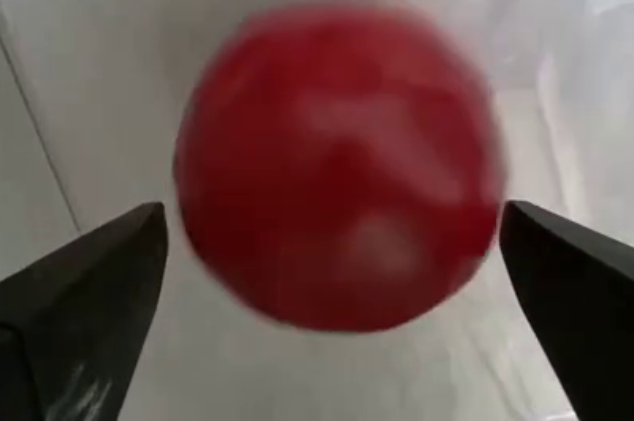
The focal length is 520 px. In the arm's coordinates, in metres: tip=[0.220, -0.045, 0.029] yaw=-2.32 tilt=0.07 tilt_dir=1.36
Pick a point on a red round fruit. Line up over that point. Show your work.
Red round fruit: pixel (336, 165)
Where the gripper would land: (336, 227)
Error right in the picture: about -0.001 m
Error up in the picture: about 0.020 m
Picture right, in the arm's axes = (cos(yaw), sin(yaw)) = (cos(-2.32), sin(-2.32)) = (-0.681, -0.732)
Picture up, in the arm's axes = (-sin(yaw), cos(yaw)) = (0.732, -0.681)
Move = error right * picture right + error up * picture up = -0.001 * (-0.681, -0.732) + 0.020 * (0.732, -0.681) = (0.015, -0.013) m
New position = tip + move = (0.220, -0.045) + (0.015, -0.013) = (0.235, -0.058) m
Distance to move = sqrt(0.015^2 + (-0.013)^2) = 0.01985 m
Lined up already (within 0.02 m)? 0.01985 < 0.02, so yes
